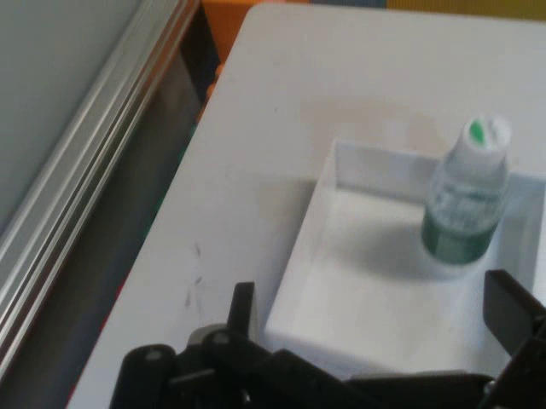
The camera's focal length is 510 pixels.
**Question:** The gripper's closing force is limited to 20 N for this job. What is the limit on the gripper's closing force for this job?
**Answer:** 20 N

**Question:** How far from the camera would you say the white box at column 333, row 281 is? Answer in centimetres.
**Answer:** 51.0

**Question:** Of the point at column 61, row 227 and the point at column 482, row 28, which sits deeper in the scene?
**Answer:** point at column 482, row 28

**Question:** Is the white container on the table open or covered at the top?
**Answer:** Open at the top

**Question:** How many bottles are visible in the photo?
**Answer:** One bottle

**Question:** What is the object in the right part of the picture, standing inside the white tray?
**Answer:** A small bottle

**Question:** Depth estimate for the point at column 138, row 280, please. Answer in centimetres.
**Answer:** 53.9

